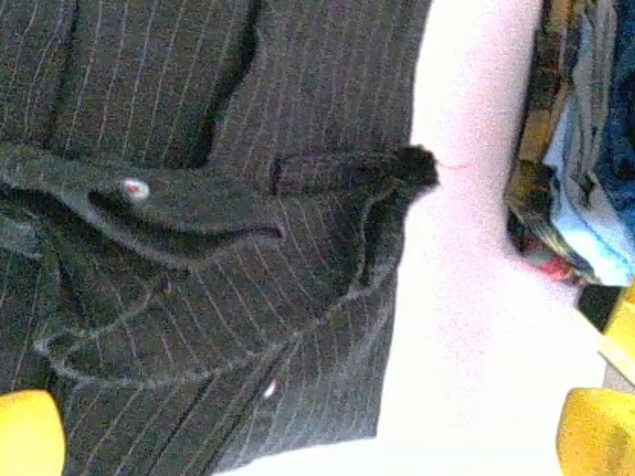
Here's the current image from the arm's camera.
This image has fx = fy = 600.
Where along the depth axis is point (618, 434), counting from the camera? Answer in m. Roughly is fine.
About 0.08 meters
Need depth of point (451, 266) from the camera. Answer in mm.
About 468 millimeters
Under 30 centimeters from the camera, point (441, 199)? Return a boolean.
False
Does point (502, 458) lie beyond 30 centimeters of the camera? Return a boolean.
True
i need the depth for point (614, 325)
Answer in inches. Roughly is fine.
About 12 inches
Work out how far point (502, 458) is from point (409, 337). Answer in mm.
About 207 millimeters
